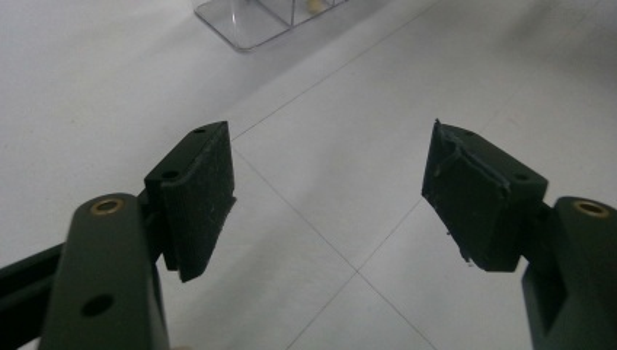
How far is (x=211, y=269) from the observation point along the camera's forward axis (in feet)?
0.44

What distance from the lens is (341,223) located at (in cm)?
15.2

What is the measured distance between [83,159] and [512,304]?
0.21 meters

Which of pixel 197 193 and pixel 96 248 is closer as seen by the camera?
pixel 96 248

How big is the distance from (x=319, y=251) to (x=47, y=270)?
10.0cm

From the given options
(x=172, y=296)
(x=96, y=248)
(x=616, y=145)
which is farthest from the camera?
(x=616, y=145)

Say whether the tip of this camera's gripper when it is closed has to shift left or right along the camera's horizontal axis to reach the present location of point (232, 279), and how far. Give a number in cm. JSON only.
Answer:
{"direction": "left", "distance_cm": 3.7}

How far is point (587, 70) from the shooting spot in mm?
233

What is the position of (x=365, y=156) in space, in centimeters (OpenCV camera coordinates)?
(3.1, -1.0, 17.3)

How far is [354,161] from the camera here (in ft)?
0.56

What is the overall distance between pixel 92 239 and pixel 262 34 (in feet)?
0.60

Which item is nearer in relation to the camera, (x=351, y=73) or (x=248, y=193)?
(x=248, y=193)

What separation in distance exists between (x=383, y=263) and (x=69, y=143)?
16.5 centimetres

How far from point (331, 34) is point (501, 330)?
0.20 m

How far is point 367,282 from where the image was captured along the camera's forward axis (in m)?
0.14

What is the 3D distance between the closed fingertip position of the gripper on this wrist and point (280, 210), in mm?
53

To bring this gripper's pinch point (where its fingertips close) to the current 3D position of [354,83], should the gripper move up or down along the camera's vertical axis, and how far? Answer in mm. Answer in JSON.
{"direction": "up", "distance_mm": 53}

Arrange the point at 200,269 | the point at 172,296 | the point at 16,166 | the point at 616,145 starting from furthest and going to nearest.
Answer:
the point at 616,145
the point at 16,166
the point at 172,296
the point at 200,269

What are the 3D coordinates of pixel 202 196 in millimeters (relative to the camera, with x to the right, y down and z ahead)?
(-29, 6, 86)

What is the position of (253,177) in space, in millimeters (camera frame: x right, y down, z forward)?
(-28, 1, 160)

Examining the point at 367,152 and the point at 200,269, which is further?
the point at 367,152

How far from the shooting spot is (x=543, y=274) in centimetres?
6.8

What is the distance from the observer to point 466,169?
0.288 feet

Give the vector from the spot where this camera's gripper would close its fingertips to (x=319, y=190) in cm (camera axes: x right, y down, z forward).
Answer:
(0.1, 1.2, 5.2)

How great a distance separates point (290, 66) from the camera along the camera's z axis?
0.663 feet

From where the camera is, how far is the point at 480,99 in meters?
0.21

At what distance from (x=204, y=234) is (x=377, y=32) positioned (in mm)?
201
